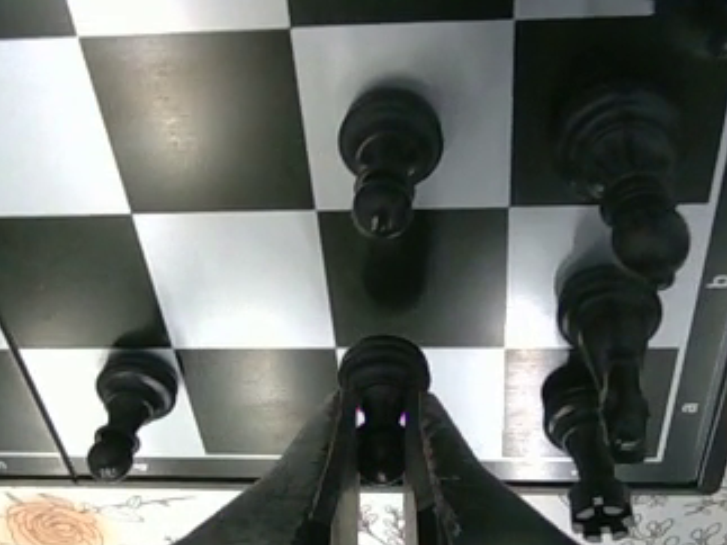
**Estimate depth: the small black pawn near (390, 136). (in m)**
0.127 meters

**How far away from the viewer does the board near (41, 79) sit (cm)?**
13.4 centimeters

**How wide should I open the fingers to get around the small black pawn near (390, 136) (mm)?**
14 millimeters

